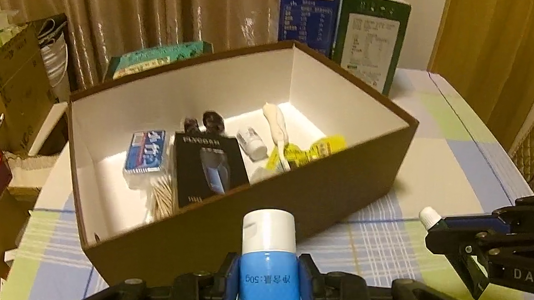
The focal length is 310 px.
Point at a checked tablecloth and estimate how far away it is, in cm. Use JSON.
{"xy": [461, 177], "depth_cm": 42.9}
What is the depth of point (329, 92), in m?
0.43
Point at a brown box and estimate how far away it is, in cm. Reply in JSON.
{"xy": [231, 218], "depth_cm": 23.9}
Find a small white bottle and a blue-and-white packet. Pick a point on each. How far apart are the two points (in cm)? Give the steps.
Small white bottle: at (251, 141), depth ≈ 41.1 cm
Blue-and-white packet: at (146, 152), depth ≈ 37.6 cm
Difference in the image plane ≈ 13.5 cm
Depth difference = 41.1 − 37.6 = 3.5 cm
Distance = √(difference in the image plane² + depth difference²) = √(13.5² + 3.5²) = 13.9 cm
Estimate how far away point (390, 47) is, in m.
0.48
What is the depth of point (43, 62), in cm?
100.4
